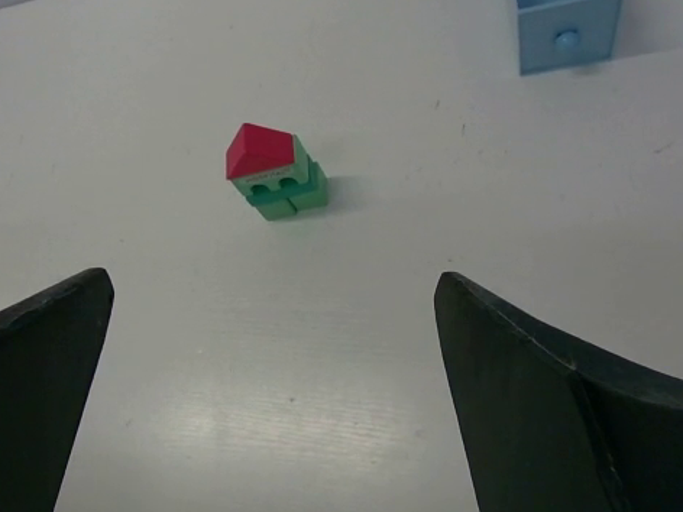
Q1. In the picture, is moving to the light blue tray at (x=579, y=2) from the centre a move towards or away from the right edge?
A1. towards

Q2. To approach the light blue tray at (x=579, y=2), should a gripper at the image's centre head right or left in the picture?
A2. right

